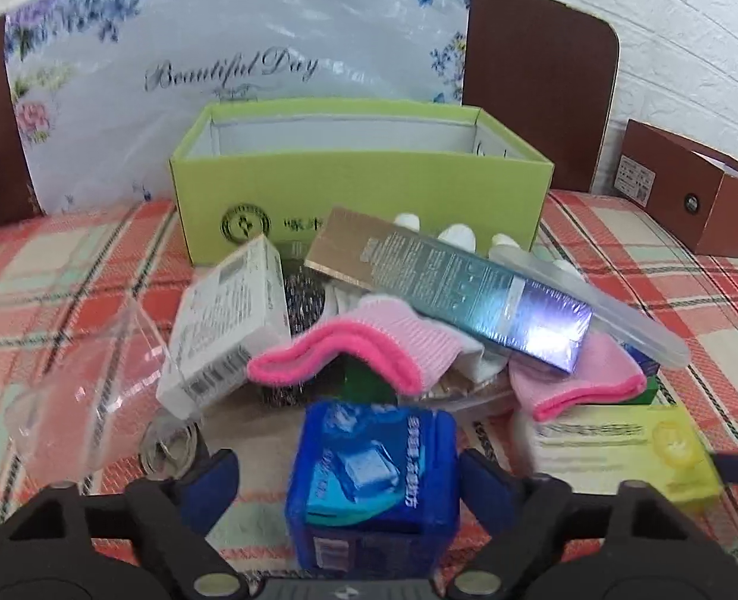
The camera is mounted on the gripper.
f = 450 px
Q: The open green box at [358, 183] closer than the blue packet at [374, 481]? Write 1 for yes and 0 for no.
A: 0
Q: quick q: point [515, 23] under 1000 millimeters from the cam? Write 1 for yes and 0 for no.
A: 1
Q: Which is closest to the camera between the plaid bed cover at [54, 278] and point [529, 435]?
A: Point [529, 435]
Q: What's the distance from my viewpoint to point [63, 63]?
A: 32 centimeters
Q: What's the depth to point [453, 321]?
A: 20 centimeters
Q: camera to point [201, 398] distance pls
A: 18 centimeters
